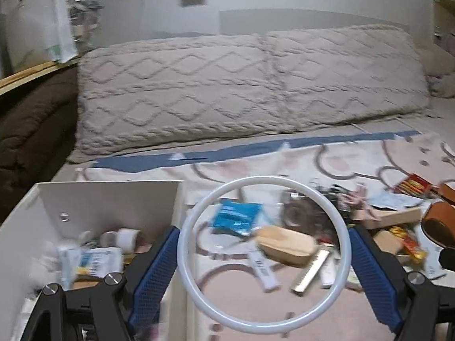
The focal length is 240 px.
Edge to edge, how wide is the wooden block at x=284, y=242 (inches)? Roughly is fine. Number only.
2
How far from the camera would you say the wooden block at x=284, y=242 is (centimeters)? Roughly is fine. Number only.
32
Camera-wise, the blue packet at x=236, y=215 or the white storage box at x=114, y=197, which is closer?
white storage box
